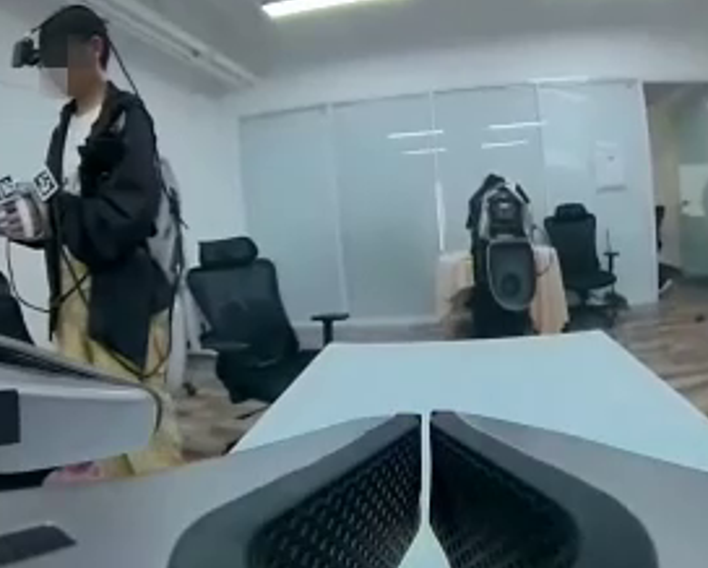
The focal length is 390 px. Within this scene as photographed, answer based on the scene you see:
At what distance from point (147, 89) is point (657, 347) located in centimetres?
443.9

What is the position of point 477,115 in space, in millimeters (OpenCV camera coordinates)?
(1116, -1550, 3269)

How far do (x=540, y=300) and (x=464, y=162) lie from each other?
148.7 centimetres

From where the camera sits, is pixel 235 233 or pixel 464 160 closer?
pixel 464 160

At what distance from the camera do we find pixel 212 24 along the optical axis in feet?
10.795

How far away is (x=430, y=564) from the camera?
41.9cm

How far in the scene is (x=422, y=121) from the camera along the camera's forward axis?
3402 mm

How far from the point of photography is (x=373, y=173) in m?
3.605

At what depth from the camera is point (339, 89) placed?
11.605 ft

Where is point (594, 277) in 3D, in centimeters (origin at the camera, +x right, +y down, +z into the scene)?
(200.1, -0.2, 290.3)

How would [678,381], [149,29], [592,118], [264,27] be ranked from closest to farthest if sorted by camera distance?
1. [678,381]
2. [149,29]
3. [592,118]
4. [264,27]

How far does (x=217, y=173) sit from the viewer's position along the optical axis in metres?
3.717

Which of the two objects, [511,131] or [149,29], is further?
[511,131]

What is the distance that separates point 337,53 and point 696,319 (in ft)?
13.504

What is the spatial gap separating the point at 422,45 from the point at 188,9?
221.6 cm

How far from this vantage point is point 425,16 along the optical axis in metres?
3.176

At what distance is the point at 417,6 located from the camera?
3.168m

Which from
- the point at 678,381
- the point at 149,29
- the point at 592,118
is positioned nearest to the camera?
the point at 678,381

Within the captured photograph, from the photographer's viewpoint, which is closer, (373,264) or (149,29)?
(149,29)

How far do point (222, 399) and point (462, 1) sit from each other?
12.869ft

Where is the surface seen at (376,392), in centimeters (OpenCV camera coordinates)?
(4.5, 24.2, 88.2)

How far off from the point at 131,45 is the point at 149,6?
13.71 inches

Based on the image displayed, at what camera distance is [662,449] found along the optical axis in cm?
48.3
